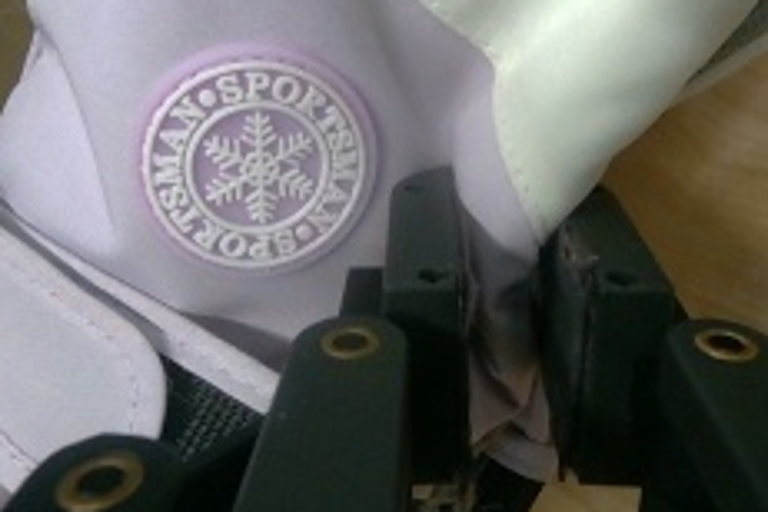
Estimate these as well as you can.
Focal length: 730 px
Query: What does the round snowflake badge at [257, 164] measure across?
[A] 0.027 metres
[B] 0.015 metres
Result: A
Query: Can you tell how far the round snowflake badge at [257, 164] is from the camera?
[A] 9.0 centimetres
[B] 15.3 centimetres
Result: A
